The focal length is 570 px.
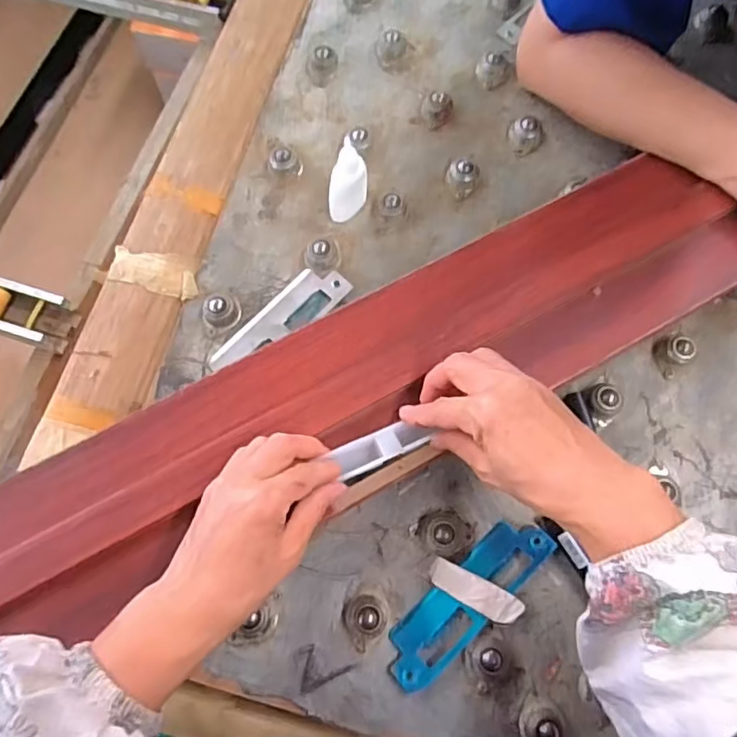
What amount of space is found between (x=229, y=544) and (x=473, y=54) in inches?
20.29

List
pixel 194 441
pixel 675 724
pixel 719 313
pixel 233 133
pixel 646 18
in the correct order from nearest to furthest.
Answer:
pixel 675 724, pixel 194 441, pixel 646 18, pixel 719 313, pixel 233 133

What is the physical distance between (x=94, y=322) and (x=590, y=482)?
15.52 inches

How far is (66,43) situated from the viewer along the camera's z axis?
138.8 cm

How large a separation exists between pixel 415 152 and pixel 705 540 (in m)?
0.39

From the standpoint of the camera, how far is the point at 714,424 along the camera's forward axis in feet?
1.48

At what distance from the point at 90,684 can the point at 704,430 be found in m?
0.45

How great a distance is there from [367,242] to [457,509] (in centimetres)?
23.6

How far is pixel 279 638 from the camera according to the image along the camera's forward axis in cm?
40.0

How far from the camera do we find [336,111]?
545 millimetres

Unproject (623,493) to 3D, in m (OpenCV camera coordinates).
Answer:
(0.132, 0.065, 0.299)

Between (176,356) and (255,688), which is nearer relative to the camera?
(255,688)

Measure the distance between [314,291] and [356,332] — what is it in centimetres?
7.7

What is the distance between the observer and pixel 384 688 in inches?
15.39

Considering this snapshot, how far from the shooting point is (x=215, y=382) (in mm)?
412

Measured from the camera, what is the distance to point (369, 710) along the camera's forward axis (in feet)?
1.27

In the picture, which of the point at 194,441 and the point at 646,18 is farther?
the point at 646,18

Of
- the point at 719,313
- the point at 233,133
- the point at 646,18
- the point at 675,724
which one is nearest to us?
the point at 675,724

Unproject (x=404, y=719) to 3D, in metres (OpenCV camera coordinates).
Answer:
(0.024, 0.235, 0.385)

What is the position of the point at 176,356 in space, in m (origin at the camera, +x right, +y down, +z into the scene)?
(-0.155, -0.009, 0.466)

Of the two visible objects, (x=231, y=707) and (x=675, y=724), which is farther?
(x=231, y=707)

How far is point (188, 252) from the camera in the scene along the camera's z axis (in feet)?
1.61

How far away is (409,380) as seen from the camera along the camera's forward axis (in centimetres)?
40.2
